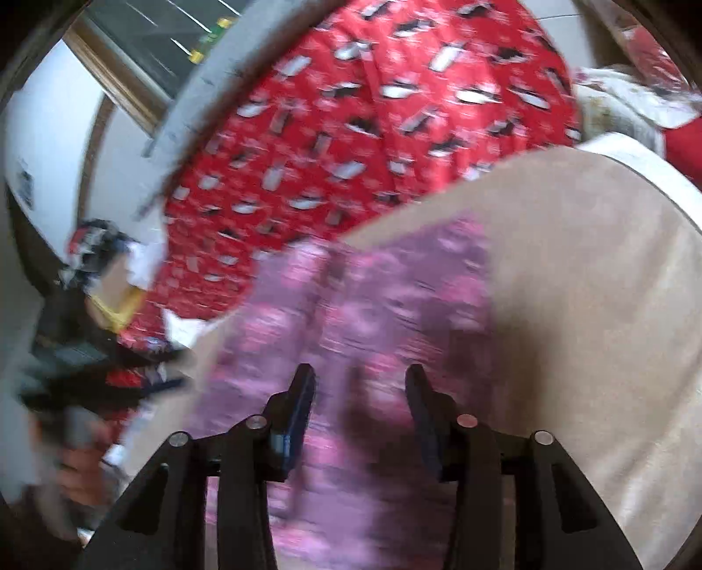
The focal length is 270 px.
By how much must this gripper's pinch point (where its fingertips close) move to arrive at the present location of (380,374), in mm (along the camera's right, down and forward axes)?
(15, 12, 42)

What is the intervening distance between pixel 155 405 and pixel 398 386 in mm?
613

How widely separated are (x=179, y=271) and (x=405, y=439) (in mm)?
622

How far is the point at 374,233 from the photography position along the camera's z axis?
302 mm

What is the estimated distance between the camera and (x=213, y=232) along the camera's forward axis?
44.2 cm

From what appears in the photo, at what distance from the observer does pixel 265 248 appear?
1.499 ft

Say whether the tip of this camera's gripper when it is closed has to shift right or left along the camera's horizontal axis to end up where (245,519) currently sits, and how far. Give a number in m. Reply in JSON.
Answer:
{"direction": "left", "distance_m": 0.025}

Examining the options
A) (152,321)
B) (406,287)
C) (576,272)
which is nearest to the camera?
(576,272)

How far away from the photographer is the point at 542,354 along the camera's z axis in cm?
11.4

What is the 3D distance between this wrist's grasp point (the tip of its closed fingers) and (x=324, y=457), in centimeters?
6.7

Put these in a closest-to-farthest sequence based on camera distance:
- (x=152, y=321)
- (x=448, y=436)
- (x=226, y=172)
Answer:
(x=448, y=436) < (x=226, y=172) < (x=152, y=321)

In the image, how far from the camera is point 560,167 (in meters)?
0.170

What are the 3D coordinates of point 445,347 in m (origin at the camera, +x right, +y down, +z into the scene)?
(0.054, 0.029, 0.156)

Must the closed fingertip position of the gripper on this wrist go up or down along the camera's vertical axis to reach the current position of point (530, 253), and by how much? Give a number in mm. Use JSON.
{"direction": "up", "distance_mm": 68}

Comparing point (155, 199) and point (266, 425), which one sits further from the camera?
point (155, 199)

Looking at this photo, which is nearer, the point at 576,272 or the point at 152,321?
the point at 576,272

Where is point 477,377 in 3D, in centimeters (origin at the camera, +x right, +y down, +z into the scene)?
(6.5, 4.2, 13.1)

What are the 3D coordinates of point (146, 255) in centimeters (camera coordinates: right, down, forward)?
(-61.0, -13.0, 60.4)

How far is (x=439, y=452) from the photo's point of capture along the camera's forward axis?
6.6cm

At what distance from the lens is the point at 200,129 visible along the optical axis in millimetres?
288

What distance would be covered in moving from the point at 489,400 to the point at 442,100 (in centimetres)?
31.5

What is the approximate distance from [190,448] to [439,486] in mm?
110

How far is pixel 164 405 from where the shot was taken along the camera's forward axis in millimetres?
416

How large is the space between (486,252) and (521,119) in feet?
0.738

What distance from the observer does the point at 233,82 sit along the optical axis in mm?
236

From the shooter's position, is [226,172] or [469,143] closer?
[469,143]

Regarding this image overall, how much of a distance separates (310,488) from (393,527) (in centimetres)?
5.8
